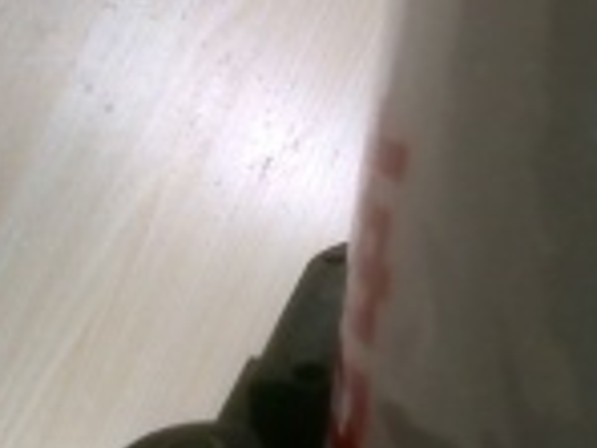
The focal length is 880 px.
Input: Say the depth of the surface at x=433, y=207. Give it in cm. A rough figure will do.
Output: ~7 centimeters
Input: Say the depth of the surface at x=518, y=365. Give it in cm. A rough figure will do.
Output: ~6 centimeters
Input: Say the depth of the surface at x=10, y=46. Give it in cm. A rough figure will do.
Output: ~24 centimeters
